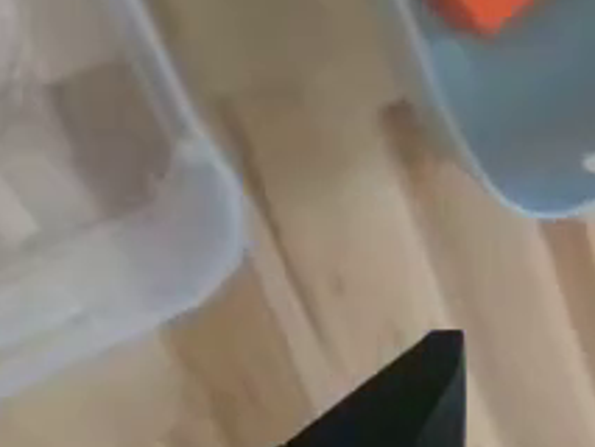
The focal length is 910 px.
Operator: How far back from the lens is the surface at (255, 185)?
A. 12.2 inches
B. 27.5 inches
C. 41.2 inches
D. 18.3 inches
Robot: A
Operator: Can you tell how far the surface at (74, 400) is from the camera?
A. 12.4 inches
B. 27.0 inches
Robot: A
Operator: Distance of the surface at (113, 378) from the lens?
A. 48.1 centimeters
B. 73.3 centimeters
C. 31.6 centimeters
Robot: C
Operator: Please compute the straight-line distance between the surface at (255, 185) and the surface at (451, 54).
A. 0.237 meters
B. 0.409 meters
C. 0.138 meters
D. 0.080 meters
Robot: D
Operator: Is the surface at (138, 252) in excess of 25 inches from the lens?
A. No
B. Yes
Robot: A
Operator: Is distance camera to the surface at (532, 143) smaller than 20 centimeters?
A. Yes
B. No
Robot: B
